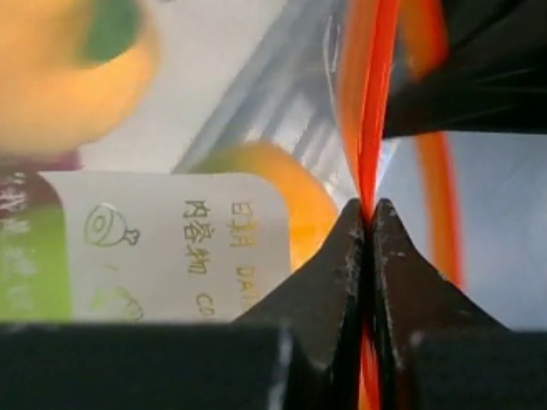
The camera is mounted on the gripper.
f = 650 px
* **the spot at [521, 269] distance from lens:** 68 cm.
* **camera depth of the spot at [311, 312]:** 9 cm.
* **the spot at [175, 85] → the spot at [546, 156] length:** 51 cm.
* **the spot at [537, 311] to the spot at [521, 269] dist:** 6 cm.
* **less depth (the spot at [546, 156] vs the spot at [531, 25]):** The spot at [531, 25].
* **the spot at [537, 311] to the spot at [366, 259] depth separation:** 59 cm.
